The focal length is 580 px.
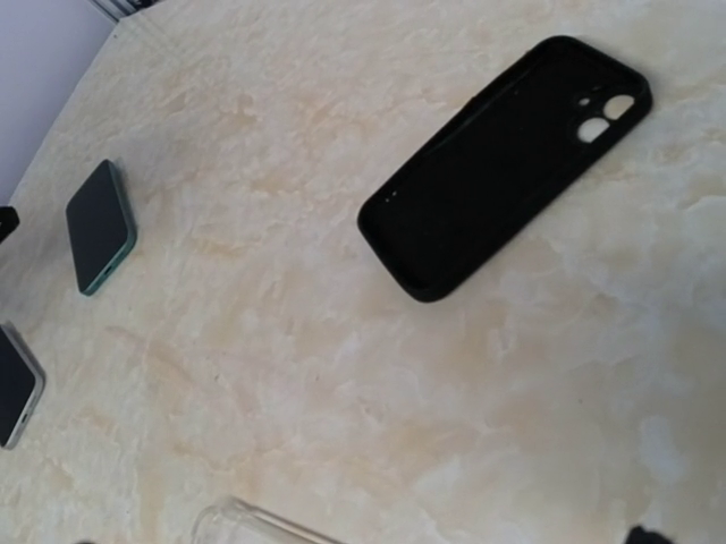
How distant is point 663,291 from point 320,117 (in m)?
0.25

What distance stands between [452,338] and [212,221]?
0.21m

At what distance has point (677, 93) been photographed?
243 millimetres

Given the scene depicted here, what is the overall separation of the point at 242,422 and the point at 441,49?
252mm

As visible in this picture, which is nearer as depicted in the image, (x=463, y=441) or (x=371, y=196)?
(x=463, y=441)

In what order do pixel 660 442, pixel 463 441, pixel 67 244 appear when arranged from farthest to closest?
pixel 67 244 > pixel 463 441 > pixel 660 442

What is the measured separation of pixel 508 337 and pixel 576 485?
0.07 metres

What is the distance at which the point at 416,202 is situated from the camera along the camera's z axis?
297 mm

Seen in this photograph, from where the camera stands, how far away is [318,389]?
0.28 metres

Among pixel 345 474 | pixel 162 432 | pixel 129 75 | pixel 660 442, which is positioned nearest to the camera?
pixel 660 442

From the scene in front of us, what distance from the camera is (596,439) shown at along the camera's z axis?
0.20 metres

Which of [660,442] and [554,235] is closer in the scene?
[660,442]

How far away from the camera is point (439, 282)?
0.867 ft

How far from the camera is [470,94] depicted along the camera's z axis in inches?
12.42

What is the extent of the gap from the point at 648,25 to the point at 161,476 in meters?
0.37

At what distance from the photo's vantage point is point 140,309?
0.41m

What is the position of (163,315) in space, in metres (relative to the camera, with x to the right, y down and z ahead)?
(-0.132, 0.029, 0.385)

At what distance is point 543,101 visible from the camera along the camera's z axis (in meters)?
0.28

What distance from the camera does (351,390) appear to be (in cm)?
27.4

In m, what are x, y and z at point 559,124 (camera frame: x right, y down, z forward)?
(0.098, -0.072, 0.268)

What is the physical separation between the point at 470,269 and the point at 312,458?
11.6 cm

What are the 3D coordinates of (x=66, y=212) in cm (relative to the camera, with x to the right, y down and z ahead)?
(-29.0, -6.0, 53.9)

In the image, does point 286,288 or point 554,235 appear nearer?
point 554,235
